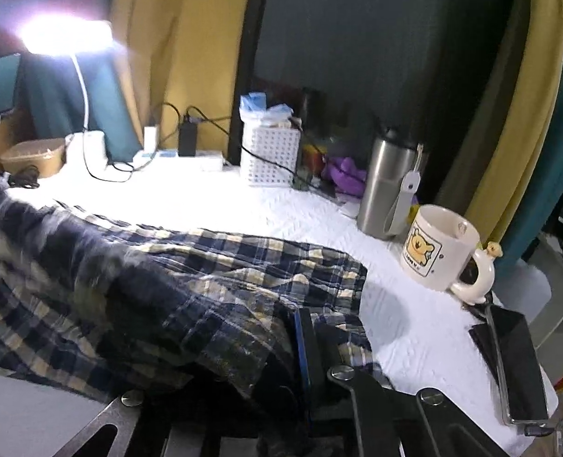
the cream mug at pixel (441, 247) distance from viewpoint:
0.316 m
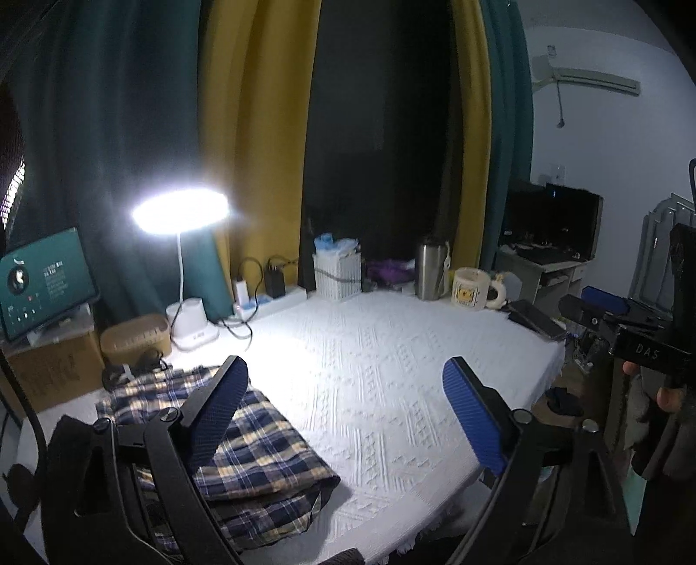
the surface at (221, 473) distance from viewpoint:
0.214 m
